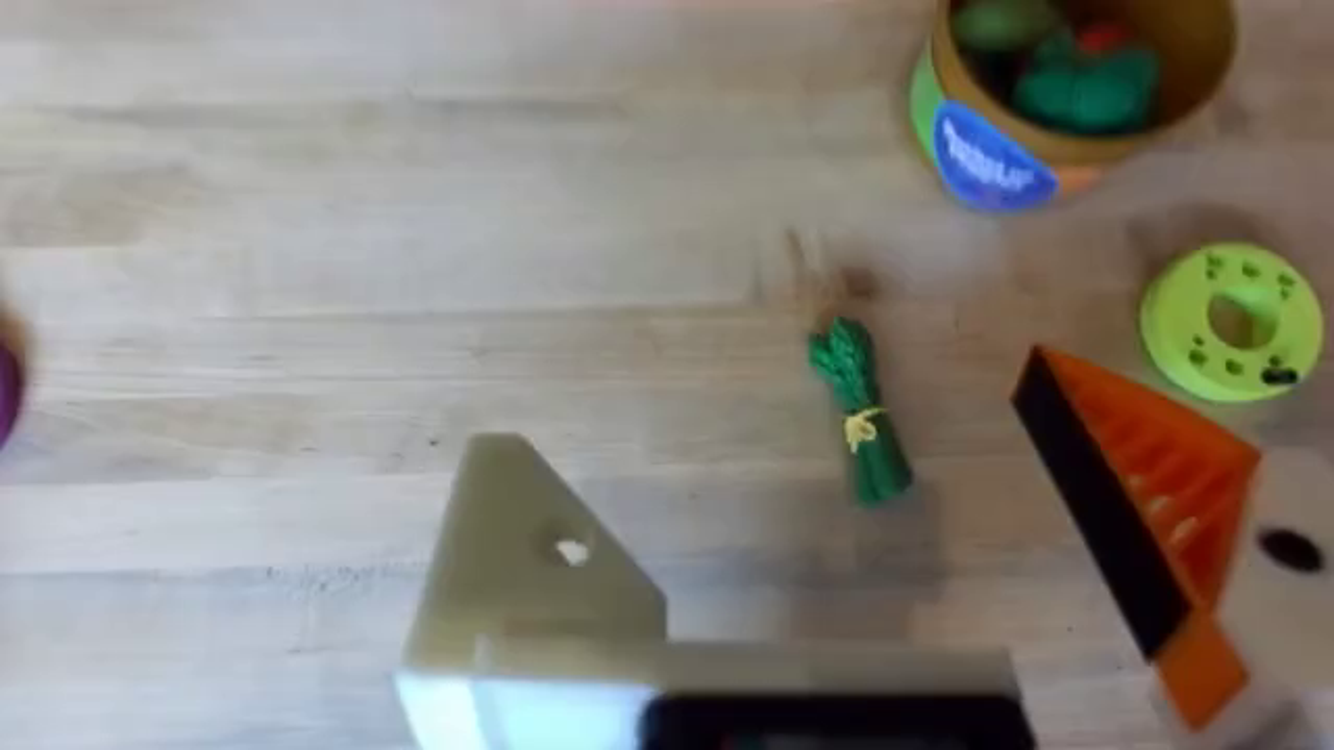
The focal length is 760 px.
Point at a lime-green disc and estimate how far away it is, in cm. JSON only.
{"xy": [1230, 311], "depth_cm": 42.9}
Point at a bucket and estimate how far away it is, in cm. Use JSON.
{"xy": [1011, 165], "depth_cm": 40.1}
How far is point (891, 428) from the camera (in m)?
0.41
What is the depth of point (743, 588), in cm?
40.3
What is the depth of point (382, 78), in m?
0.49
